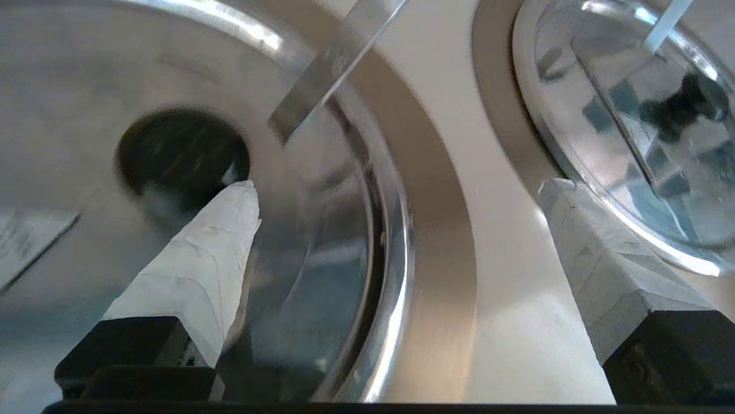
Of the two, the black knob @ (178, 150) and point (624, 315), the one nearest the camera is point (624, 315).
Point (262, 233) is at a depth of 6.7 inches.
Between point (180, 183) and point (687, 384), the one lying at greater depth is point (180, 183).
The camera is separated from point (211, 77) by 7.5 inches.
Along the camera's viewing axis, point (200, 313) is 3.4 inches out.
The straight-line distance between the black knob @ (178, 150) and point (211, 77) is 2.2 inches.
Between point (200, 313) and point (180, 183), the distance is 3.2 inches.
